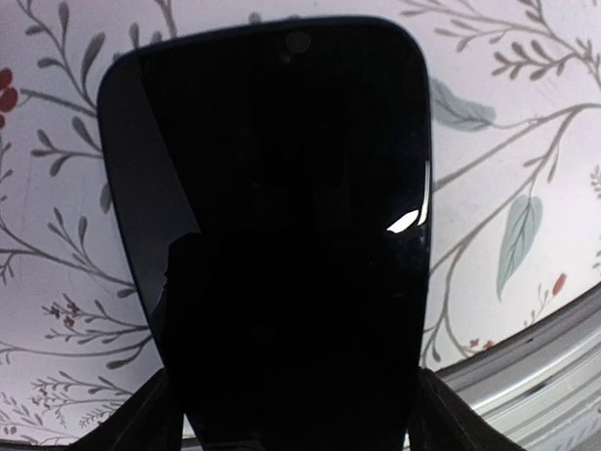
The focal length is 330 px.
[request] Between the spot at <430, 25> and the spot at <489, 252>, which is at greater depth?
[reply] the spot at <489, 252>
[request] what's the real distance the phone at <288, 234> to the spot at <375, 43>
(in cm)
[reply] approximately 4.7 cm
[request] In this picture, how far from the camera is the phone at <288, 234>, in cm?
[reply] approximately 7.4 cm
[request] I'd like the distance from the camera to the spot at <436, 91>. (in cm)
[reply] approximately 7.1 cm
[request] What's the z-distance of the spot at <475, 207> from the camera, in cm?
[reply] approximately 8.1 cm
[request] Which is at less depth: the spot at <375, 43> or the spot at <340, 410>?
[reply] the spot at <375, 43>
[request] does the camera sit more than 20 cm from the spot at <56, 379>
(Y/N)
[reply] N
